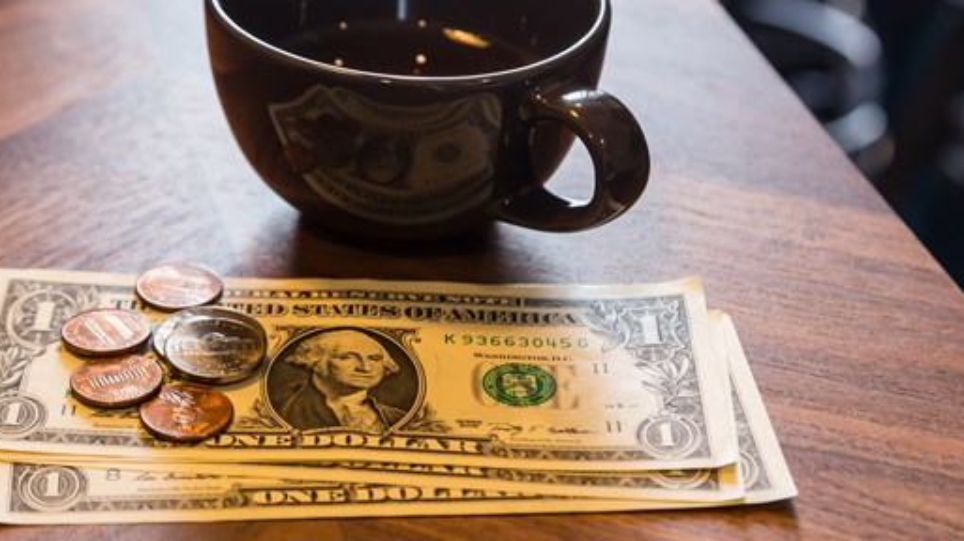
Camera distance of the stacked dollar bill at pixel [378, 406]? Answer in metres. 0.492 metres
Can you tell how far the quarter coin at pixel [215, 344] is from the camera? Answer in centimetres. 50.4 centimetres
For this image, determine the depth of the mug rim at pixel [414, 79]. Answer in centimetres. 50.0 centimetres
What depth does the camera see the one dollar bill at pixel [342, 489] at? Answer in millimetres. 469 millimetres
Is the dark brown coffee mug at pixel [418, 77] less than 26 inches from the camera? yes
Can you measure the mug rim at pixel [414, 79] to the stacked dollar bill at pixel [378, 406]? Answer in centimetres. 7.1 centimetres
